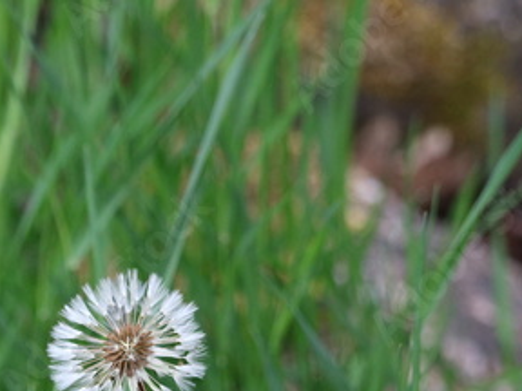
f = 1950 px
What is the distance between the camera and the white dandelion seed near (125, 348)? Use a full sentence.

In this image, the depth of the white dandelion seed near (125, 348) is roughly 47.3 centimetres.

